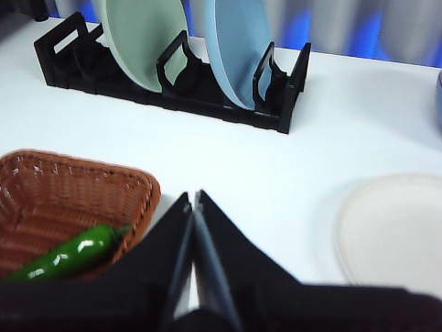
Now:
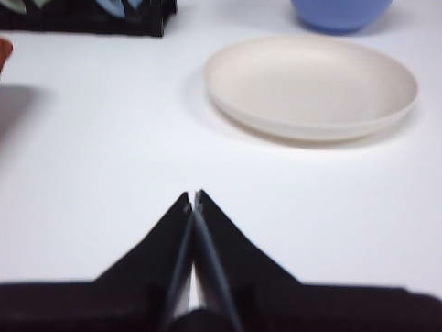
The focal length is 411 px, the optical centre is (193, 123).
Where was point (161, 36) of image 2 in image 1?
[288, 131]
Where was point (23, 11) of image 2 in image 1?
[158, 91]
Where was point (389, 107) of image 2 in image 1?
out of view
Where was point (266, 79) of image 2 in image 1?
[401, 228]
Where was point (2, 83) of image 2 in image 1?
hidden
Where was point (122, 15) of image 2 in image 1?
[251, 109]
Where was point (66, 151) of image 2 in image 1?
hidden
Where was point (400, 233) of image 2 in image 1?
out of view
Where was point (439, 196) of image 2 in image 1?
out of view
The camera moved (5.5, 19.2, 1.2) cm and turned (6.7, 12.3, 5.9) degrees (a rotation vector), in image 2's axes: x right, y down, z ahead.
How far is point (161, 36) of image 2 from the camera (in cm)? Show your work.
In image 1: (288, 131)
Lens distortion: small
Corrected for the turn = (288, 131) rotated by (-6.7, -12.3, -5.9) degrees = (201, 173)
Parallax in y = 173 − 36 = 137 px
Pixels from centre = 173 − 123 = 50 px
Depth = (focal length × move down − pixels from centre × move ahead) ÷ parallax = (411 × 19.2 − 50 × 1.2) ÷ 137 = (7891.2 − 60) ÷ 137 = 7831.2 ÷ 137 = 57.2 cm
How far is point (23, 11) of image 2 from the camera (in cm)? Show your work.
In image 1: (158, 91)
Lens distortion: small
Corrected for the turn = (158, 91) rotated by (-6.7, -12.3, -5.9) degrees = (65, 148)
Parallax in y = 148 − 11 = 137 px
Pixels from centre = 148 − 123 = 25 px
Depth = (focal length × move down − pixels from centre × move ahead) ÷ parallax = (411 × 19.2 − 25 × 1.2) ÷ 137 = (7891.2 − 30) ÷ 137 = 7861.2 ÷ 137 = 57.4 cm
